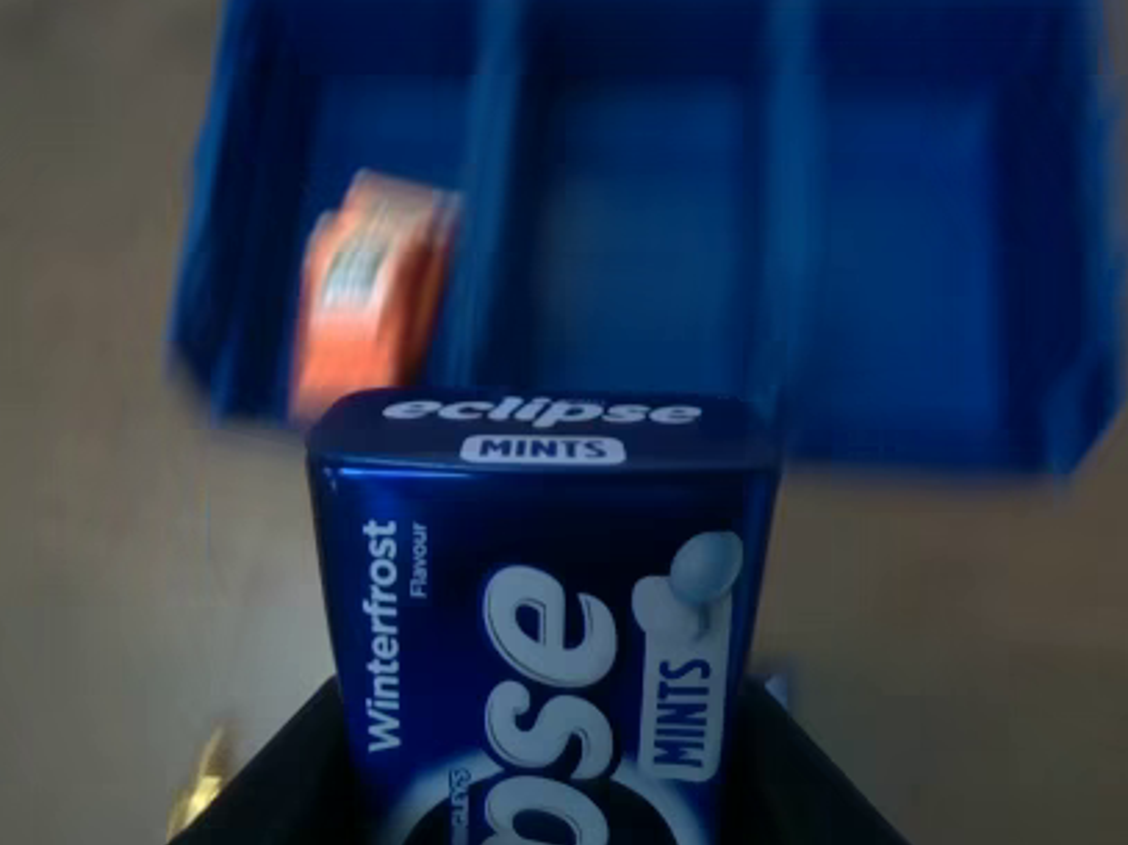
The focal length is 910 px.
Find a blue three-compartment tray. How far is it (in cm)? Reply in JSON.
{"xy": [636, 217], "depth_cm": 36.9}
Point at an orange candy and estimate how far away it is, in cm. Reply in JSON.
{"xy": [375, 289], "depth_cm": 31.9}
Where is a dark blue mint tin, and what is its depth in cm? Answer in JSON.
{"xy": [544, 646], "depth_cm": 6.8}
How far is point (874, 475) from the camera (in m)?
0.342
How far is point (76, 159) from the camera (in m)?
0.398
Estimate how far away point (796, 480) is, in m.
0.343
